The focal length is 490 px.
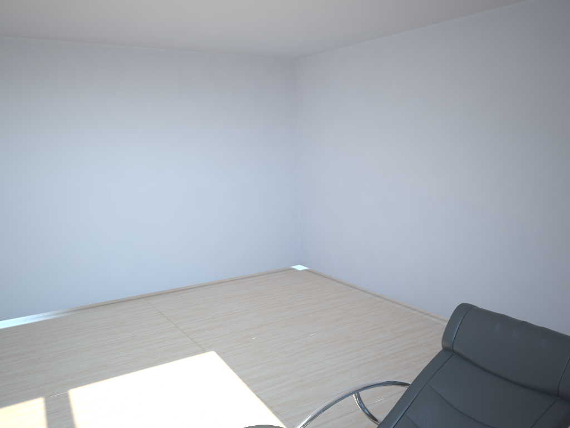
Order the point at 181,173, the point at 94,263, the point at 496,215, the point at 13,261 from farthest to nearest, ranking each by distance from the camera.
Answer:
the point at 181,173 > the point at 94,263 > the point at 13,261 > the point at 496,215

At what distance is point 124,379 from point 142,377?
0.45 feet

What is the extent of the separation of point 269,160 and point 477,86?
3.03 m

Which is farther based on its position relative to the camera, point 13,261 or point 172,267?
point 172,267

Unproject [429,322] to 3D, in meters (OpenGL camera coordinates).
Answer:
(1.46, -1.10, -5.00)

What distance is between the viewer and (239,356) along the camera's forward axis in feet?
14.2

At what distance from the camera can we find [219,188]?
6385 mm

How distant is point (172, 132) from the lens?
5.96 meters

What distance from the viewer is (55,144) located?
5.29m

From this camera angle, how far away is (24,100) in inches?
200

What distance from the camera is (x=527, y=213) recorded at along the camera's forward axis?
4.18 m

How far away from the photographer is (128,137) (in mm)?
5688

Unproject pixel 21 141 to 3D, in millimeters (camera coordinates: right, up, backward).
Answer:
(-2726, 746, -5106)

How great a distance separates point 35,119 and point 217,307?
2.78 meters

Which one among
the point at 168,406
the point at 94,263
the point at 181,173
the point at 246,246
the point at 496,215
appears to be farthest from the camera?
the point at 246,246

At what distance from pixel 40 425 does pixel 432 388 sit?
8.51 feet

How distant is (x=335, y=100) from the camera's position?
20.2 feet

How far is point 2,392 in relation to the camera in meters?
3.78

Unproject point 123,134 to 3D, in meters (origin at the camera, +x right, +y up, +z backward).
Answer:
(-1.85, 0.91, -5.65)

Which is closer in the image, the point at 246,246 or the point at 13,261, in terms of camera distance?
the point at 13,261

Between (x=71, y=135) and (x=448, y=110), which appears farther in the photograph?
(x=71, y=135)

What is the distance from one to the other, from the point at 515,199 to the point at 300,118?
11.0ft

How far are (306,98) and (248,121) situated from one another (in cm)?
86
